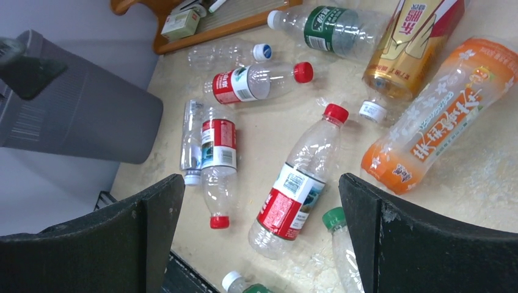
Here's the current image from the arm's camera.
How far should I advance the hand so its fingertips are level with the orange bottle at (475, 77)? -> It's 12.9 centimeters.
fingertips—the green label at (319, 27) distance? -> Distance is 31.5 centimeters.
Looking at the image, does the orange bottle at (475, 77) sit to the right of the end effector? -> Yes
